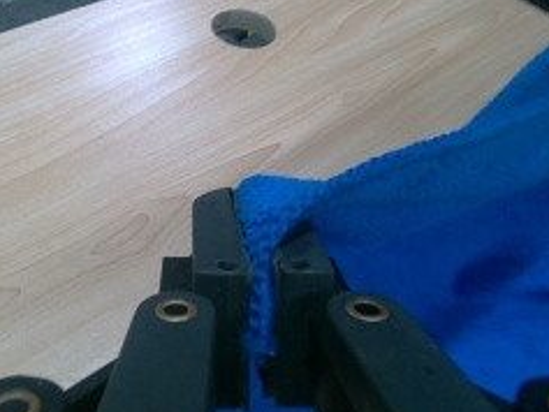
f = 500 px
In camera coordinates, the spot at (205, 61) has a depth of 34.7 cm.
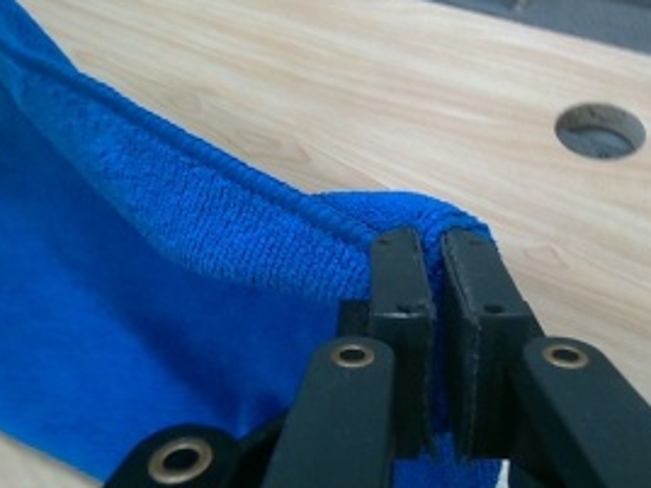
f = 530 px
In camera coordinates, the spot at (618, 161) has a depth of 27.2 cm.
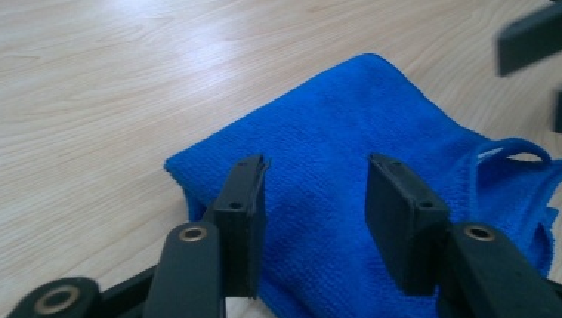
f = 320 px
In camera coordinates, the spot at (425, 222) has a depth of 7.0 cm.
